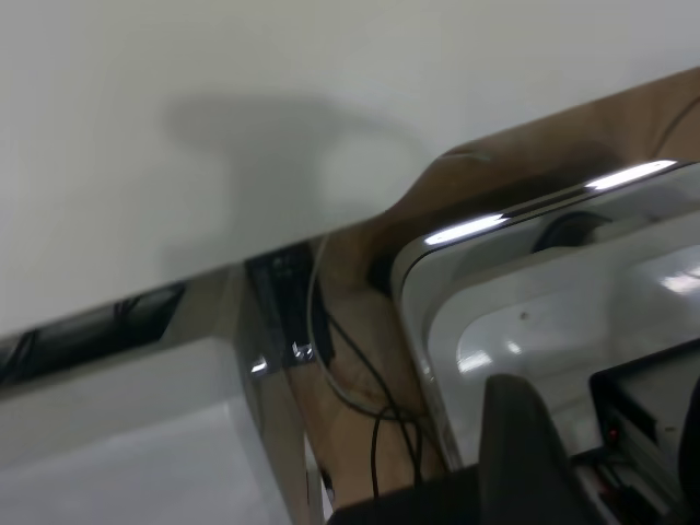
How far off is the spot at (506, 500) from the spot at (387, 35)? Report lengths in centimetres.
They're about 34.0 centimeters apart.
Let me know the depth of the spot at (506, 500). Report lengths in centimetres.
Depth: 8.0 centimeters.
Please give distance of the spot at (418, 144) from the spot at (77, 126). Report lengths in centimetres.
Around 19.2 centimeters.
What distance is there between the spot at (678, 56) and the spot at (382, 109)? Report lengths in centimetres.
About 18.1 centimeters, straight-line.
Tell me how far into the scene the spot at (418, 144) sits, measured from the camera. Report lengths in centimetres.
39.8 centimeters, roughly.
